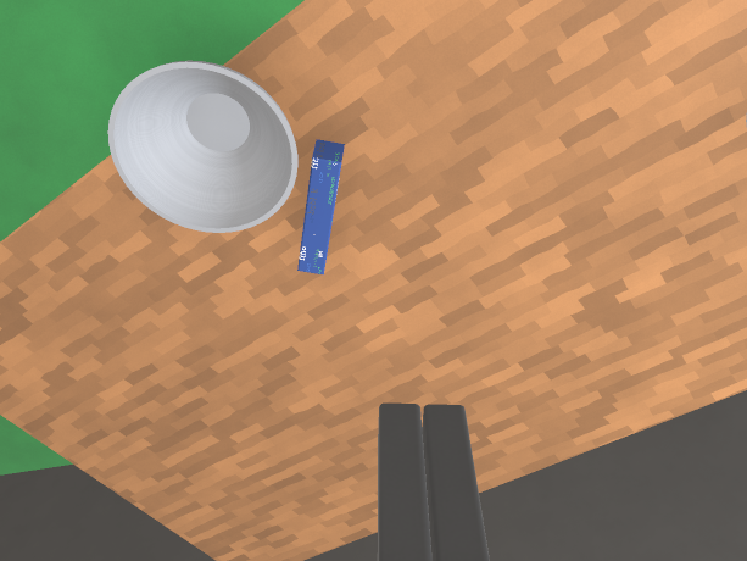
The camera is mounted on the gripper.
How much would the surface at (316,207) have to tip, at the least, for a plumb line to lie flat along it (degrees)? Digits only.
90

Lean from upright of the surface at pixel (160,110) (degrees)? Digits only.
45

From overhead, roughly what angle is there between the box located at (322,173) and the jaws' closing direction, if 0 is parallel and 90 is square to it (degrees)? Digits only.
82

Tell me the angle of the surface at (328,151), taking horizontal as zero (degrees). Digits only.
90

